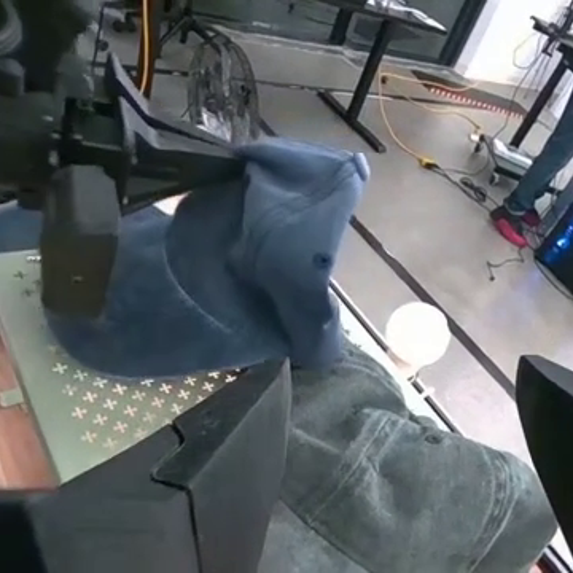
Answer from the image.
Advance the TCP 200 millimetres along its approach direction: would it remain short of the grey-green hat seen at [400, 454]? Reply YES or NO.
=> NO
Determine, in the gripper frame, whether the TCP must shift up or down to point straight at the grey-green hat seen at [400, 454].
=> down
